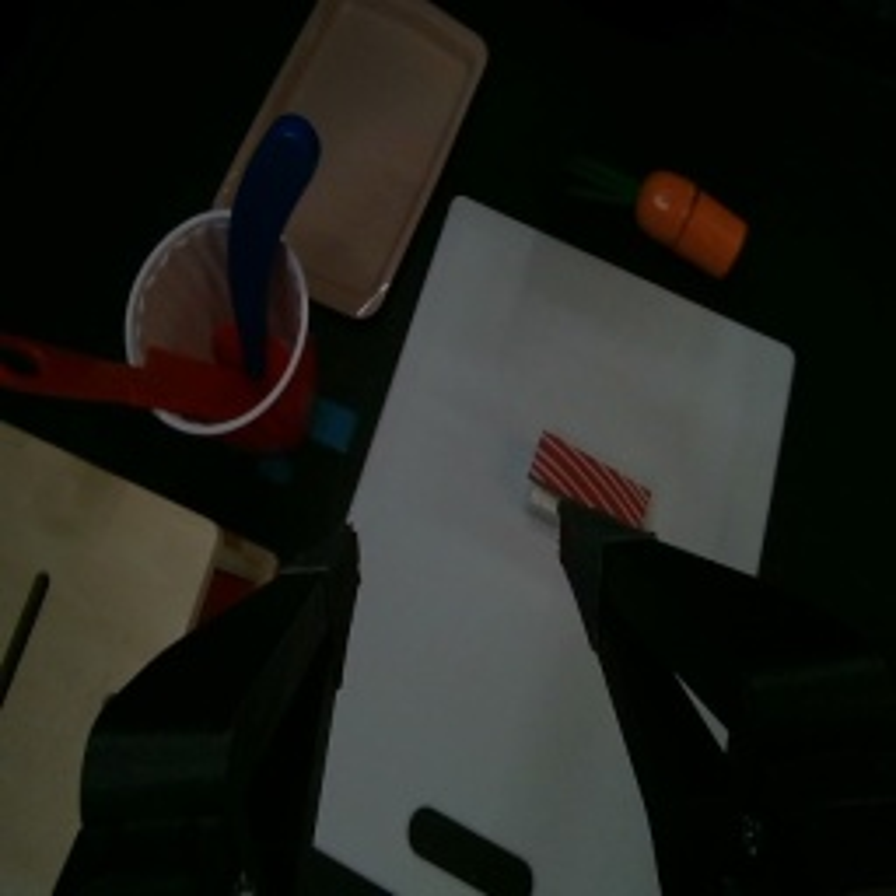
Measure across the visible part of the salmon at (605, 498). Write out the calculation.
Real size ~ 7.3 cm
Opposite edges: (533, 462), (645, 518)
Size in pixels = sqrt((645 - 533)**2 + (518 - 462)**2) = 125 px
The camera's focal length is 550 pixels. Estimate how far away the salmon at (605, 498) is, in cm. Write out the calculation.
Distance from the camera = focal length * real size / size in pixels = 550 * 7.3 / 125 = 32.1 cm
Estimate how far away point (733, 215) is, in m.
0.36
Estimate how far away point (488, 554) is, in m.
0.35
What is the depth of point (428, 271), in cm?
38.2
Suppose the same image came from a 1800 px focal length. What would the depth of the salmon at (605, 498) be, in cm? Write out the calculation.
Distance from the camera = focal length * real size / size in pixels = 1800 * 7.3 / 125 = 105.1 cm
